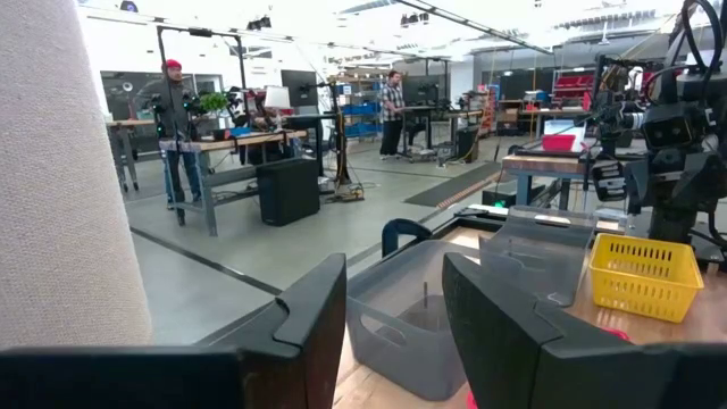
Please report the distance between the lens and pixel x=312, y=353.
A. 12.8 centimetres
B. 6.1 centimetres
B
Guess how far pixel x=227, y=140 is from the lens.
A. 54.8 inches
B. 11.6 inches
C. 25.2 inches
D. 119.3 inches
D
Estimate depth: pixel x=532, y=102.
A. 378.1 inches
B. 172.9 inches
B
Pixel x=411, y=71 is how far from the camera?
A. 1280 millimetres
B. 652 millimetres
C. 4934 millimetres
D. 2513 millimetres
C
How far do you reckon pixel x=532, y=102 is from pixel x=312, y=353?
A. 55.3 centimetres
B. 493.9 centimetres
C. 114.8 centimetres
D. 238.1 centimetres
B
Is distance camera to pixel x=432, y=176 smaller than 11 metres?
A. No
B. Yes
B
